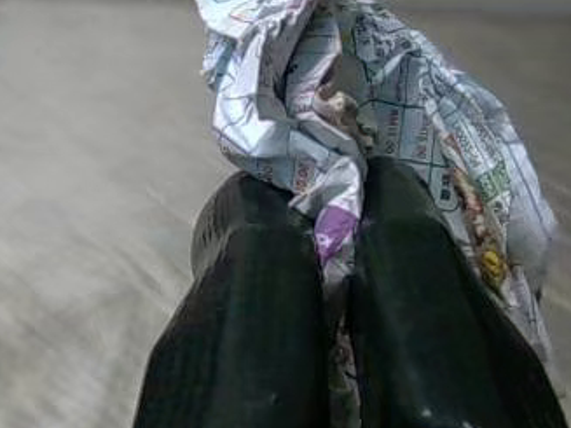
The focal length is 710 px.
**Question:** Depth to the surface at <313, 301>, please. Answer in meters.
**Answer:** 0.068 meters.

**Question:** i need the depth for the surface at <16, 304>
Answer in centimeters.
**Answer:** 62.8 centimeters.

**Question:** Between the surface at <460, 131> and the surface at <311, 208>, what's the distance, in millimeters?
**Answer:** 45 millimeters.

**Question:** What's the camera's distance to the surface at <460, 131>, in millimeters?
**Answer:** 116 millimeters.

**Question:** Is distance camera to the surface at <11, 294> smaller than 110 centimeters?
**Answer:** Yep.

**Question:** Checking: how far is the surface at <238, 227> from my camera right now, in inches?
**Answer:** 2.9 inches.

